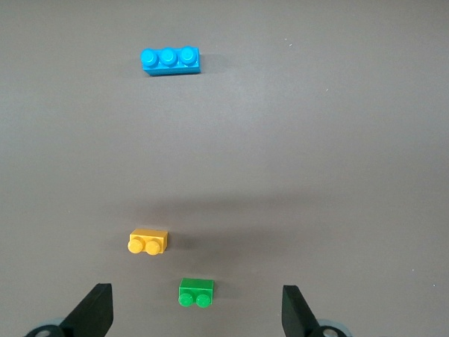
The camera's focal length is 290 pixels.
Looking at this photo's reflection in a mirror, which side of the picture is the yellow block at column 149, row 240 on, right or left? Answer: Right.
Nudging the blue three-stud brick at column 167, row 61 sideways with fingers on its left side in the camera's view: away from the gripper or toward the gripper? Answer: Toward the gripper.
